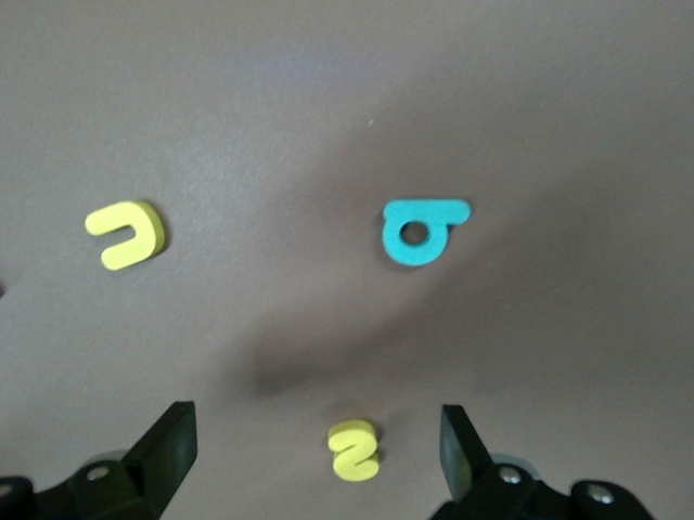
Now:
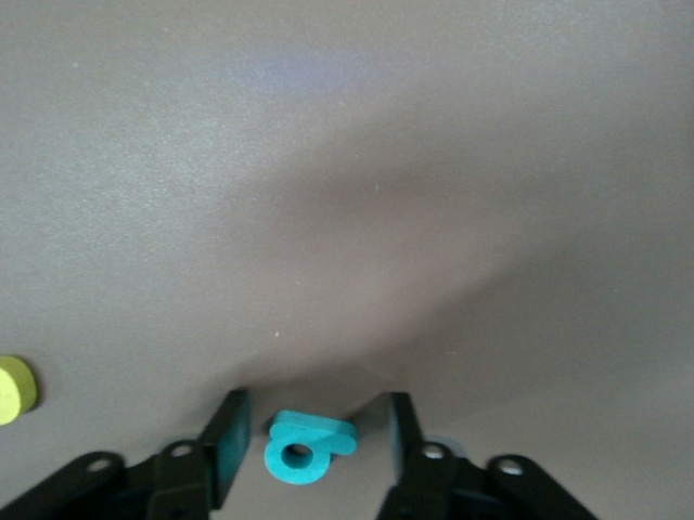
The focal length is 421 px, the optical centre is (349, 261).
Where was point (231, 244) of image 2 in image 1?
[312, 42]
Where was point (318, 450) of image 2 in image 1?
[434, 223]
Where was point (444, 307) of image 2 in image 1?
[523, 57]
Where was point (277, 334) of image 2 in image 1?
[370, 122]
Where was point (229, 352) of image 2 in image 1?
[330, 152]
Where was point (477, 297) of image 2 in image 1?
[554, 39]
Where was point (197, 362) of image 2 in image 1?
[303, 169]
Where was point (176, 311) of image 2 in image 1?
[274, 122]
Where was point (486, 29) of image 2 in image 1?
out of view
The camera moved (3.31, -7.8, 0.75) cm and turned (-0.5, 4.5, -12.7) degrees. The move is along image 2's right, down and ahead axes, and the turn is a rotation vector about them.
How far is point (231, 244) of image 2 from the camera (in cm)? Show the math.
Same point in image 1: (312, 42)
Lens distortion: small
With the camera's turn undone = (312, 42) rotated by (0.5, -4.5, 12.7) degrees = (329, 30)
Shift in y = 30 - 244 = -214 px
Pixels from centre = 30 - 261 = -231 px
Depth = (focal length * move down - pixels from centre * move ahead) / shift = (421 * (-7.8) - (-231) * 0.75) / (-214) = (-3283.8 - (-173.25)) / (-214) = -3110.55 / (-214) = 14.5 cm
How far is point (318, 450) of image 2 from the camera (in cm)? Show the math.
Same point in image 1: (434, 223)
Lens distortion: small
With the camera's turn undone = (434, 223) rotated by (0.5, -4.5, 12.7) degrees = (407, 236)
Shift in y = 236 - 450 = -214 px
Pixels from centre = 236 - 261 = -25 px
Depth = (focal length * move down - pixels from centre * move ahead) / shift = (421 * (-7.8) - (-25) * 0.75) / (-214) = (-3283.8 - (-18.75)) / (-214) = -3265.05 / (-214) = 15.3 cm
